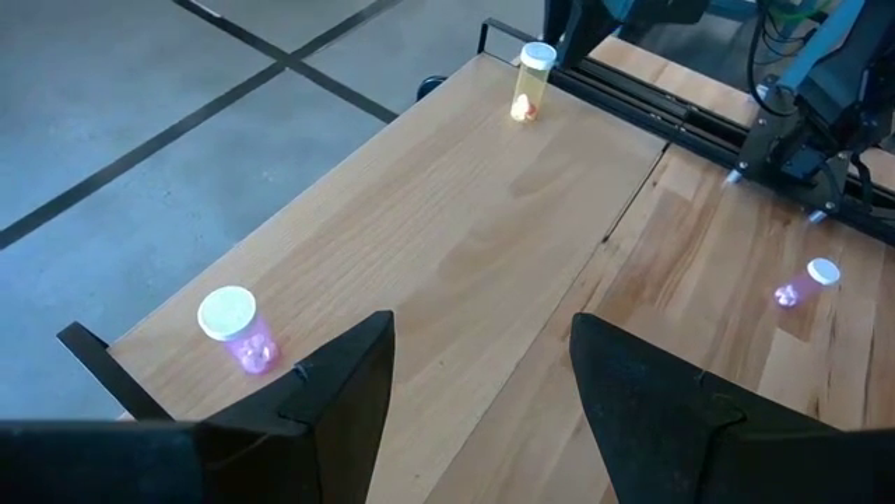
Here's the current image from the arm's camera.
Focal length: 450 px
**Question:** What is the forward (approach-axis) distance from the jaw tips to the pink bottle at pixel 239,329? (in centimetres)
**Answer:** 8.9 cm

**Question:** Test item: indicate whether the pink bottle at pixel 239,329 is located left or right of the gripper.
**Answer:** Left

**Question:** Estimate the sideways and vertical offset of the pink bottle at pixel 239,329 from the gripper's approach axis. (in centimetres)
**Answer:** Left by 10.9 cm, then down by 4.9 cm

